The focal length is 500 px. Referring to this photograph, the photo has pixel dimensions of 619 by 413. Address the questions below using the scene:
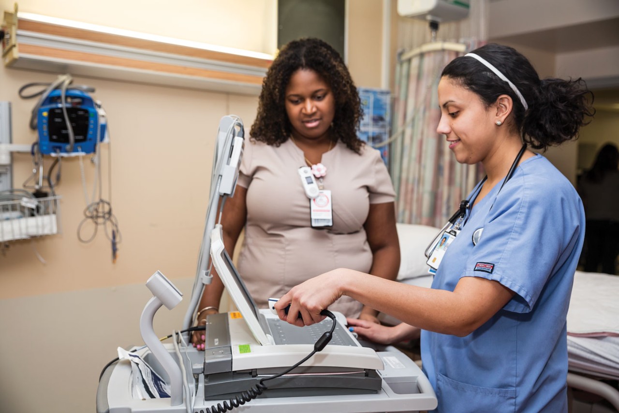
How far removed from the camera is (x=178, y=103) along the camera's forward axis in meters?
2.44

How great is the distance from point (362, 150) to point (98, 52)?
1.17m

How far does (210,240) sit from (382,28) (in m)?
2.50

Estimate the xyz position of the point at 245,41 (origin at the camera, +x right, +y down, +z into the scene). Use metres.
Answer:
(-0.33, -0.86, 2.60)

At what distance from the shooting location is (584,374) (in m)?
1.72

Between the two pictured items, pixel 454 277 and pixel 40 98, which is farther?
pixel 40 98

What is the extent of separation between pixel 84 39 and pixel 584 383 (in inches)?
86.1

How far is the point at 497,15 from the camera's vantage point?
421 cm

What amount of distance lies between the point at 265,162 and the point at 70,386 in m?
1.43

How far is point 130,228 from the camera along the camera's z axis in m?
2.34

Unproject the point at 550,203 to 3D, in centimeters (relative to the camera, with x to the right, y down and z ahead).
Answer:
(44, -1, 91)

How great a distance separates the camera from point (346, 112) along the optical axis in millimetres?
1686

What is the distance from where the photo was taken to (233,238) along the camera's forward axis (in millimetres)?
1561

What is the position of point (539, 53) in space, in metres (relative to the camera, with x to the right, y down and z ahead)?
(2.25, -1.50, 4.88)

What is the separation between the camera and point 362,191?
1.57 meters

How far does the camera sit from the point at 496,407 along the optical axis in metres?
0.98

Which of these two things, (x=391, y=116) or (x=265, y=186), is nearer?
(x=265, y=186)

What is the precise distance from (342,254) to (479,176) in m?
1.65

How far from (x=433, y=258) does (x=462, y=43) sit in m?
2.06

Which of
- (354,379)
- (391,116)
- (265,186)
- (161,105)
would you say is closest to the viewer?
(354,379)

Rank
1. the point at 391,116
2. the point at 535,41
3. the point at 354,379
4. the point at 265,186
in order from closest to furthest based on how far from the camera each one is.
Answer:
the point at 354,379 < the point at 265,186 < the point at 391,116 < the point at 535,41

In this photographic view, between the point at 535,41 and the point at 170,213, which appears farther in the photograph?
the point at 535,41

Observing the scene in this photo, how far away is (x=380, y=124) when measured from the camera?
305cm
